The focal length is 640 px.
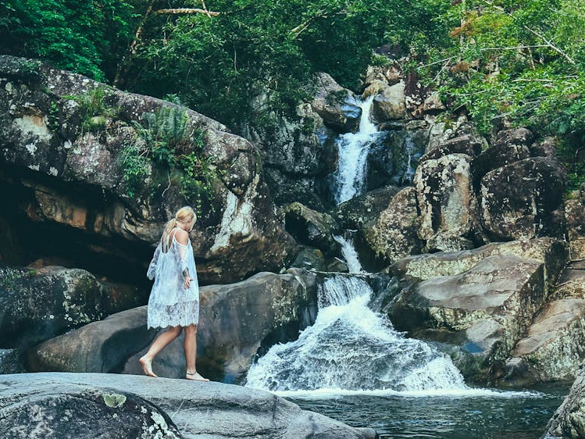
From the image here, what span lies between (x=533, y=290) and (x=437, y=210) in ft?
16.7

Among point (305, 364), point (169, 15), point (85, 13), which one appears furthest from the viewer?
point (169, 15)

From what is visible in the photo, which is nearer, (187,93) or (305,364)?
(305,364)

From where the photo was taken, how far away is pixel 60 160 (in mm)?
13530

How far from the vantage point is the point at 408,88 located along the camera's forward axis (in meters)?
26.5

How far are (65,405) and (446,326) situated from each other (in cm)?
1071

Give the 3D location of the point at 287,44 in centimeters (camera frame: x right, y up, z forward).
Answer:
(-13, 499, 1830)

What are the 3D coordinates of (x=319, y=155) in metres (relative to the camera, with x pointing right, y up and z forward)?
(0.94, 2.24, 22.51)

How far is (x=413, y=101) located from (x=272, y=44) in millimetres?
9702

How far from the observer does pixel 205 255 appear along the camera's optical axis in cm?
1392

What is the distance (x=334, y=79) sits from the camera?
26.5m

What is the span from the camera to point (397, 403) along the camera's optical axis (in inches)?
392

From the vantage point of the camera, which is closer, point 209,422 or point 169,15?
point 209,422

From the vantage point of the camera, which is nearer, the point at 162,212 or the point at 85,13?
the point at 162,212

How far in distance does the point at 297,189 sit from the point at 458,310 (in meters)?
9.19

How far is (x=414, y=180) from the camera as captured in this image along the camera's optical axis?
772 inches

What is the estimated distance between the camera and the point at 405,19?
20.7 meters

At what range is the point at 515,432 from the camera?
7.65 m

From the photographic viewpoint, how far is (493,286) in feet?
45.6

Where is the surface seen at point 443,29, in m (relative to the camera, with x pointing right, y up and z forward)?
(5.15, 6.49, 21.68)

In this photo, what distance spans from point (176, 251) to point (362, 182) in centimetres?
1563

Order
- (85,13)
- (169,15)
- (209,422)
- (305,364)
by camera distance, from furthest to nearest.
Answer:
(169,15)
(85,13)
(305,364)
(209,422)

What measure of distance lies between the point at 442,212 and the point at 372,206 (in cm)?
257
